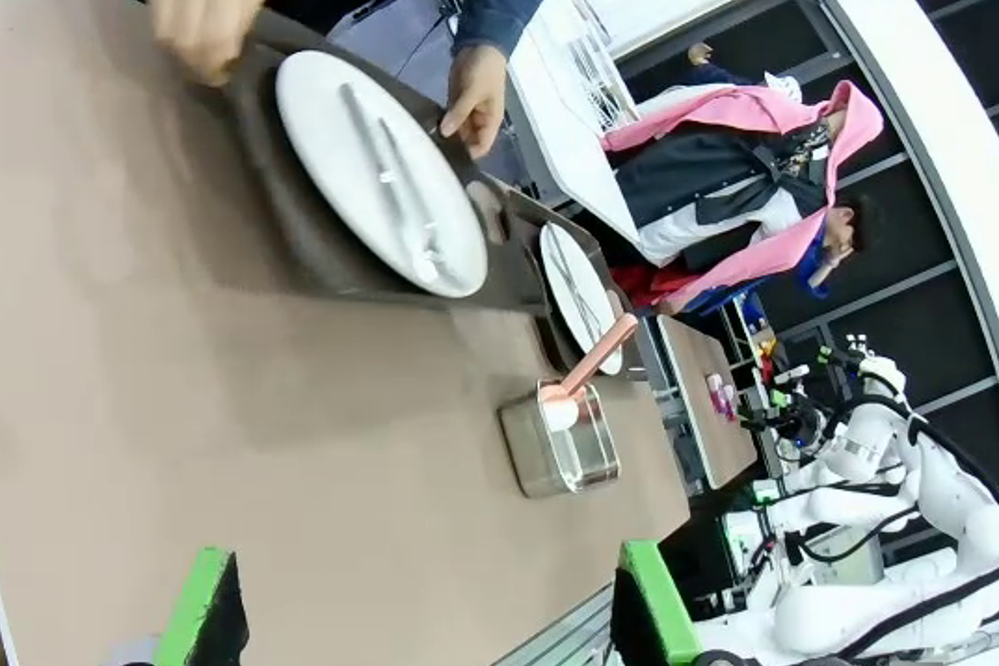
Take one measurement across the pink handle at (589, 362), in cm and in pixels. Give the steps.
Real size ≈ 11.1 cm
Edges: (563, 390), (634, 317)
Size in the image = √((634 − 563)² + (390 − 317)²) = 102 px
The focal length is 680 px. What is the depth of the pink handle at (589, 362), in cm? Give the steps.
Depth = focal length × real size / size in the image = 680 × 11.1 / 102 = 74.0 cm
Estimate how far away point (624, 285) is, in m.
2.315
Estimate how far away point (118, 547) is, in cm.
32.7
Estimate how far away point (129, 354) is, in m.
0.376
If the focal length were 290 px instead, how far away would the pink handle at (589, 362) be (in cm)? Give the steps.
Depth = focal length × real size / size in the image = 290 × 11.1 / 102 = 31.6 cm
